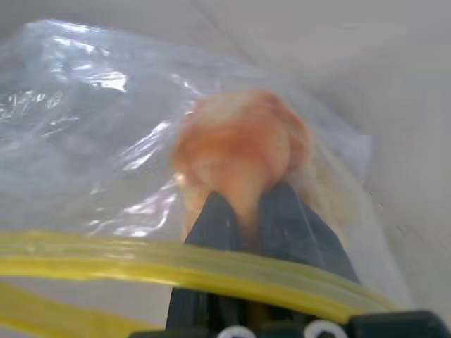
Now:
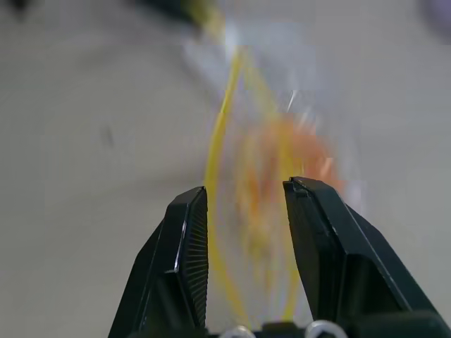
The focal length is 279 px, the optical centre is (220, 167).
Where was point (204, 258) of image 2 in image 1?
on the gripper
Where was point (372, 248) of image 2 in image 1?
on the gripper
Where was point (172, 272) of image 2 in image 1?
on the gripper
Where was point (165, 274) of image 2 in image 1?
on the gripper
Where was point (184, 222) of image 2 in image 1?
on the gripper
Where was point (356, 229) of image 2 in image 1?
on the gripper
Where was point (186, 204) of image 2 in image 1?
on the gripper
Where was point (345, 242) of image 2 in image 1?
on the gripper
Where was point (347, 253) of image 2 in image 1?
on the gripper
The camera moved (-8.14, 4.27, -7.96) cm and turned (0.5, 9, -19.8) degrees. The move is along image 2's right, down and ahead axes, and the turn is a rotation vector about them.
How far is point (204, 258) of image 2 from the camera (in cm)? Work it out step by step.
Match in image 1: it moves with the camera, so can't triangulate
Estimated depth ≈ 8.1 cm
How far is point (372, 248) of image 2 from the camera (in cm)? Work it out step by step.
Match in image 1: it moves with the camera, so can't triangulate
Estimated depth ≈ 6.1 cm
